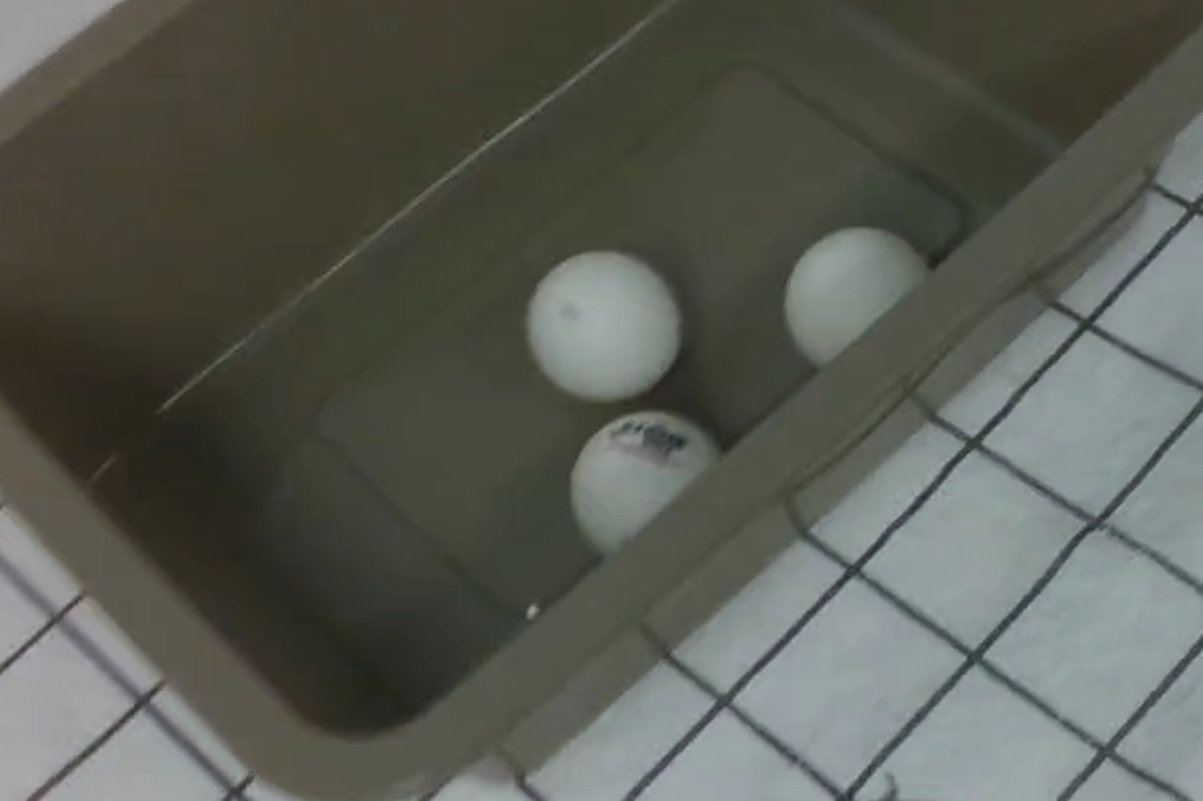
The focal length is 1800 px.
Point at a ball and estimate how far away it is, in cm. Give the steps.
Position in the image: (599, 319)
Edge pixels: (527, 326), (681, 326)
Size in pixels = 681 - 527 = 154 px
Actual size ~ 4.1 cm
Depth = focal length * actual size / size in pixels = 1800 * 4.1 / 154 = 47.9 cm
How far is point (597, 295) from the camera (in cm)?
46.9
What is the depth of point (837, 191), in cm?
51.0
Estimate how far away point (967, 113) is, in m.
0.518
